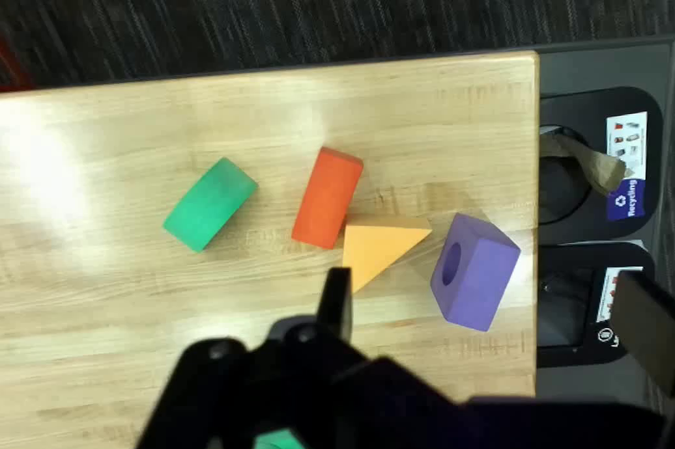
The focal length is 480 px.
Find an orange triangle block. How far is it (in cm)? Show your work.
Location: (379, 238)
Opposite edges: (357, 215), (394, 262)
Apparent span = √((394 − 357)² + (262 − 215)²) = 60 px
Real span ≈ 5.3 cm
Distance = focal length × real span ÷ apparent span = 480 × 5.3 ÷ 60 = 42.4 cm
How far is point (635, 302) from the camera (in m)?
0.148
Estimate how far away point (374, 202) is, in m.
0.431
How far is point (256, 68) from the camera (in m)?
1.339
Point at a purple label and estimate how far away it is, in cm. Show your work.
Location: (625, 200)
Opposite edges: (607, 199), (642, 199)
Apparent span = 642 − 607 = 35 px
Real span ≈ 7.1 cm
Distance = focal length × real span ÷ apparent span = 480 × 7.1 ÷ 35 = 97.4 cm
